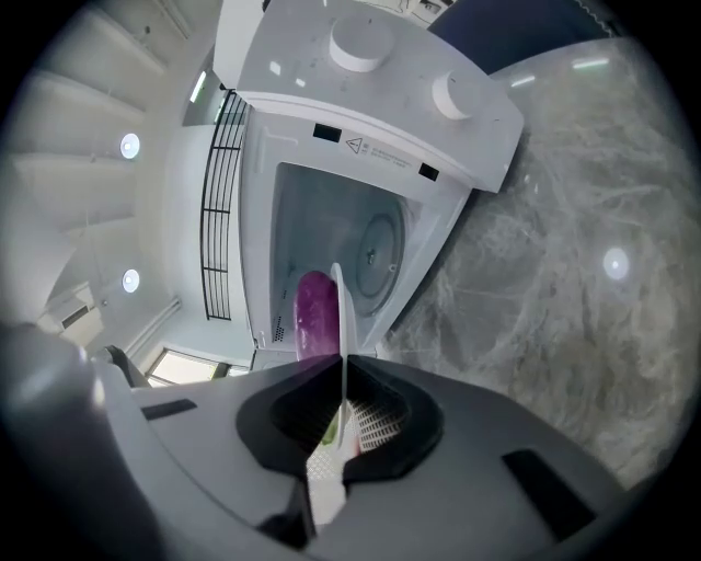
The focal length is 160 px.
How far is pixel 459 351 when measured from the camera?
170 millimetres

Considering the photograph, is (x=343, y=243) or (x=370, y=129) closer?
(x=370, y=129)

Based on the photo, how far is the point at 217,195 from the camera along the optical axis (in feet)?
9.620

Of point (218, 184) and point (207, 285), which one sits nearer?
point (218, 184)

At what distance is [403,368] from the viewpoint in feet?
0.275

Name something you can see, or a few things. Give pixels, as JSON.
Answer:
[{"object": "white plate", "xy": [346, 324]}]

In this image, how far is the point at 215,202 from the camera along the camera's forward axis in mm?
2969

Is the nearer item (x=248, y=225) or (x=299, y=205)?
(x=248, y=225)

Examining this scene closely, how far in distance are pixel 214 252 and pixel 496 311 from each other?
4824 millimetres

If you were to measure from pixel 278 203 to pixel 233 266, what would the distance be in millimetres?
4464

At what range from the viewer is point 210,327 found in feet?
12.351

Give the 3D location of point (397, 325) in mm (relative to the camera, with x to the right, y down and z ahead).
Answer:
(91, 93, 303)

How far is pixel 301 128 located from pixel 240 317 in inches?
205.86

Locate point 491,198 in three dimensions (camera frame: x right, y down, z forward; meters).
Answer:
(0.165, -0.091, 0.146)

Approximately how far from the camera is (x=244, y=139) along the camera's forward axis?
0.322 feet

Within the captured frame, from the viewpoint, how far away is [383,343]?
1.097ft

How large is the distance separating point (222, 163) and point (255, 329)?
4.421m

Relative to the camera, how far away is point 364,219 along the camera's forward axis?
38.8cm
